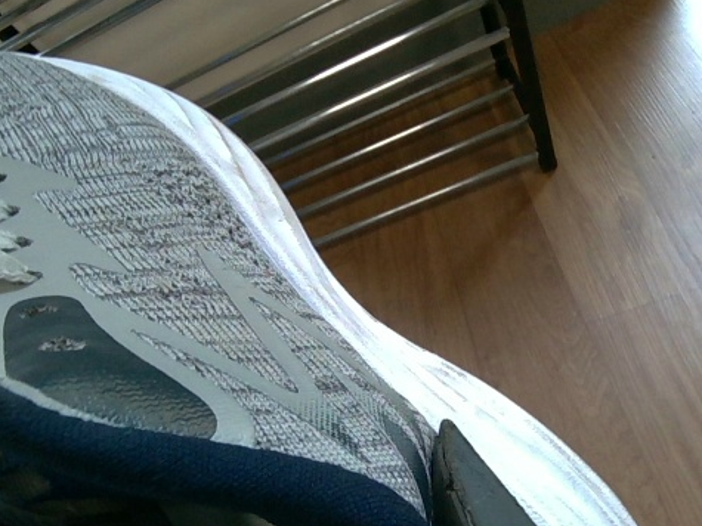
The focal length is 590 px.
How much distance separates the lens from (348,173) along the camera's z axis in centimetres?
76.6

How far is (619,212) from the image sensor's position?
0.586 m

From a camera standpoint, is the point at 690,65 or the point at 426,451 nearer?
the point at 426,451

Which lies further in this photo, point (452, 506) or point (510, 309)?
point (510, 309)

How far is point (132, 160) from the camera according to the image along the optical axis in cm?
14.2

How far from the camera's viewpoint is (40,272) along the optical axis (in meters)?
0.099

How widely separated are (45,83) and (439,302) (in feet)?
1.608

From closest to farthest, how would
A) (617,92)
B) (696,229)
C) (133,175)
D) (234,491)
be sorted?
(234,491) → (133,175) → (696,229) → (617,92)

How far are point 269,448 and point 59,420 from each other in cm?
2.4

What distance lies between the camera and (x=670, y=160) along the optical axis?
0.595 meters

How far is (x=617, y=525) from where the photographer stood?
0.369 ft

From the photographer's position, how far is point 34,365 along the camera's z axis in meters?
0.077

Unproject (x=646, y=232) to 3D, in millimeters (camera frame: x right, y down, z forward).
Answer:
(288, -29, 564)

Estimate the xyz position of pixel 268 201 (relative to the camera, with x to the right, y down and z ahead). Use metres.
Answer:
(-0.023, -0.017, 0.171)

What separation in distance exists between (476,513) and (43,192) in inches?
4.26

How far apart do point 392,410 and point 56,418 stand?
0.043 m

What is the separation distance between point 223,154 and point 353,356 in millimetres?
95

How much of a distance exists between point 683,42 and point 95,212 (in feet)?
2.413

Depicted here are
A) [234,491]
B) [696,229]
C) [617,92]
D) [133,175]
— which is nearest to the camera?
[234,491]

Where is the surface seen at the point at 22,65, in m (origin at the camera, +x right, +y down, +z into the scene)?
(-0.093, -0.056, 0.174)

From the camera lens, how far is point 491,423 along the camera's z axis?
12.5cm

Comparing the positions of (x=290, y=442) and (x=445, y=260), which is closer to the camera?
(x=290, y=442)

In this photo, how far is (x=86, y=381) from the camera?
0.074 m
